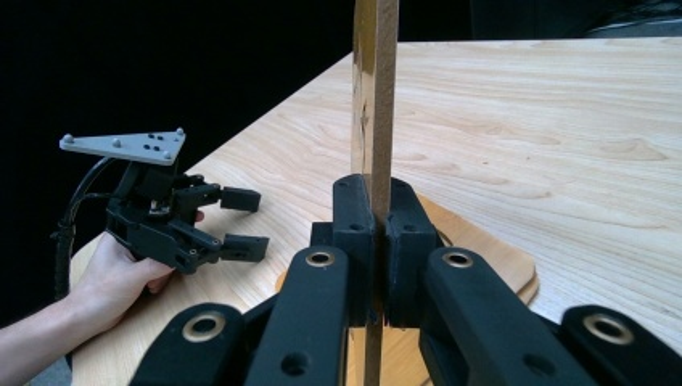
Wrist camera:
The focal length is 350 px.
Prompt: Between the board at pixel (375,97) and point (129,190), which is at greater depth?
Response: Point (129,190).

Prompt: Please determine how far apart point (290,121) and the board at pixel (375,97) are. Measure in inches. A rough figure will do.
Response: 18 inches.

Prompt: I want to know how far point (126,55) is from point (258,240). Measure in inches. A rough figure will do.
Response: 31 inches.

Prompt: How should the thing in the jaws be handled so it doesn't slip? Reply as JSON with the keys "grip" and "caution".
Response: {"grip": "Keep the jaws closed firmly on both flat faces of the upright board", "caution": "Move slowly and avoid knocking or tilting it while it is held"}

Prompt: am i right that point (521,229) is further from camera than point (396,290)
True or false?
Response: True.

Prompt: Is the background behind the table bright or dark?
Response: Very dark, almost black

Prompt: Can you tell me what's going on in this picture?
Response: A black gripper holds a thin wooden board upright over a light wood-grain table, while a person's hand at the left holds another black gripper with a grey triangular plate on top.

